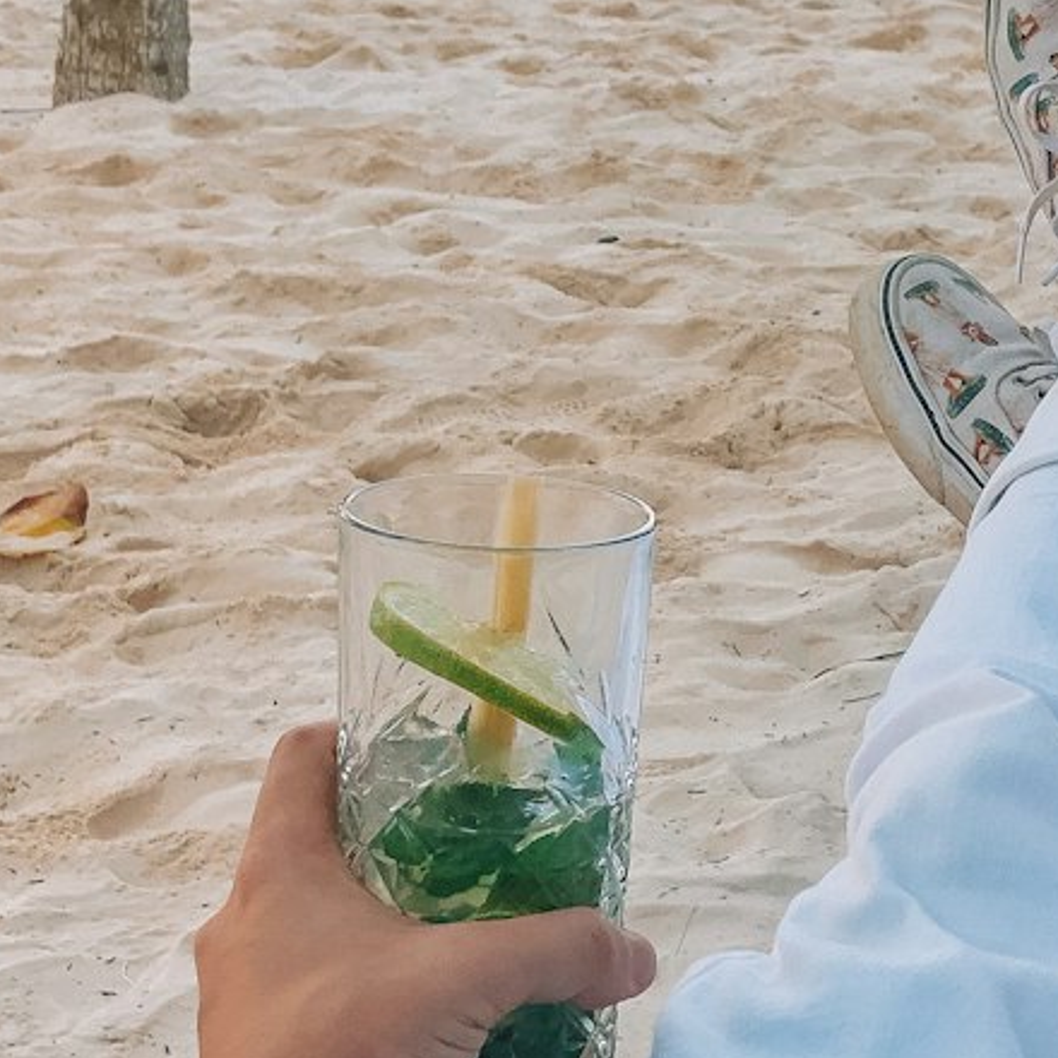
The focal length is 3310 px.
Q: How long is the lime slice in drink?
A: 0.055 m
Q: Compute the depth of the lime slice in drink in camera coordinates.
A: 0.718 m
